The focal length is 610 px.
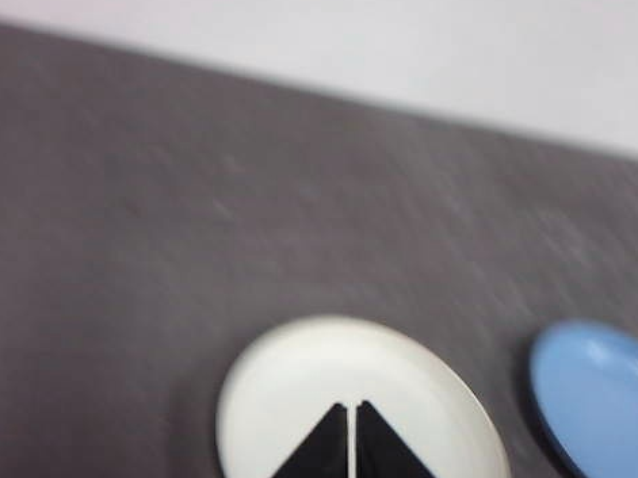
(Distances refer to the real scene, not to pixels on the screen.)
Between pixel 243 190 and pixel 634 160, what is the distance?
27.06 inches

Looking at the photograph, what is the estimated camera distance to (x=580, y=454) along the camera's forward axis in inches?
18.38

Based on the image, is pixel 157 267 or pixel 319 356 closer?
pixel 319 356

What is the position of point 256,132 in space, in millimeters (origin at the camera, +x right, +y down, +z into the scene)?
(-65, -112, 658)

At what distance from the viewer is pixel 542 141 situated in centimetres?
89.0

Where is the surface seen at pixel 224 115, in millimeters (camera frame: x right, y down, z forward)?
(-99, -129, 659)

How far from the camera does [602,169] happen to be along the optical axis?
891 millimetres

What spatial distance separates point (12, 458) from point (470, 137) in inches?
25.92

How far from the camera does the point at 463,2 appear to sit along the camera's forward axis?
73.1 cm

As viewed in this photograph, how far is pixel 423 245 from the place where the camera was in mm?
610

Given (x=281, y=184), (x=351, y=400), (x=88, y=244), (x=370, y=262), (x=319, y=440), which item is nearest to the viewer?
(x=319, y=440)

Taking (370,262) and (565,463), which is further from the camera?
(370,262)

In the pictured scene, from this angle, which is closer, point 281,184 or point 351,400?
point 351,400

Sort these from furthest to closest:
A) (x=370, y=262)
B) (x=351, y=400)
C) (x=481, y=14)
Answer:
(x=481, y=14) → (x=370, y=262) → (x=351, y=400)

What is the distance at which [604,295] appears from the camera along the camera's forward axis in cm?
65.5

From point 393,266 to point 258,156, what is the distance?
17.8 centimetres

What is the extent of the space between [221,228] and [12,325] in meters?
0.182

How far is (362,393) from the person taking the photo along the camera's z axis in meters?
0.444

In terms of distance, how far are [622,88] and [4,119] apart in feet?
2.517

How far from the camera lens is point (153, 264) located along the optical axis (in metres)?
0.477

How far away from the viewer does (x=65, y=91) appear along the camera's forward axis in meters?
0.598

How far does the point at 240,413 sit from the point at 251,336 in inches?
3.13

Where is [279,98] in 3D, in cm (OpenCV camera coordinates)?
(-4.5, -16.2, 72.5)
